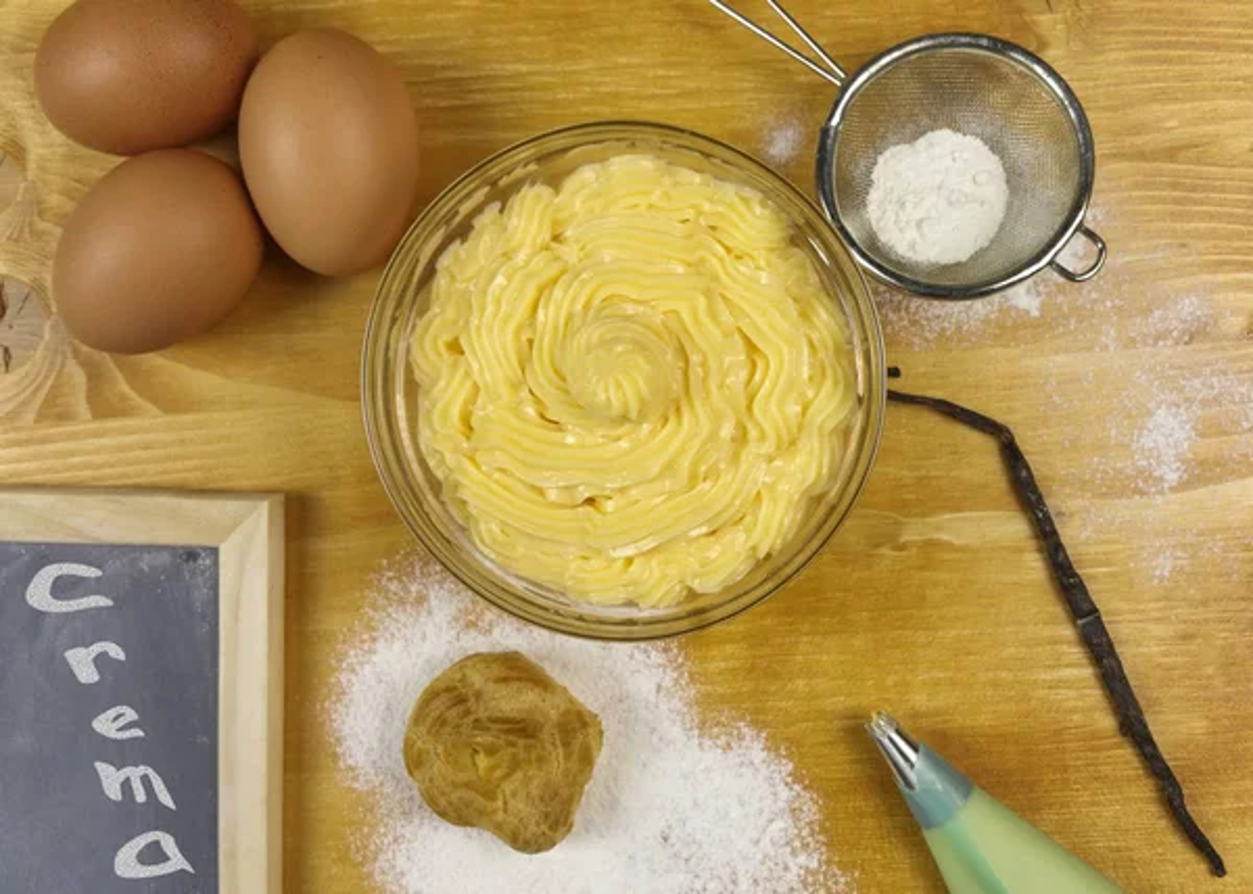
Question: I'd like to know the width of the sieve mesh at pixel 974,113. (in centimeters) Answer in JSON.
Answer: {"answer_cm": 6.4}

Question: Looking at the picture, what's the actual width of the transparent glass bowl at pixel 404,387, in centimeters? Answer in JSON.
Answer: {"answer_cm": 13.2}

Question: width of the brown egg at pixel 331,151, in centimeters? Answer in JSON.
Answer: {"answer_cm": 4.3}

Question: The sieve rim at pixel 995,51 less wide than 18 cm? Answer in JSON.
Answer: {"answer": true}

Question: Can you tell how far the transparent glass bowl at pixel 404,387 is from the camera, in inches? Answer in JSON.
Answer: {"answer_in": 18.4}

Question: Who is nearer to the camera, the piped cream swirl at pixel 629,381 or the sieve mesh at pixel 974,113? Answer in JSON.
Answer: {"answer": "piped cream swirl"}

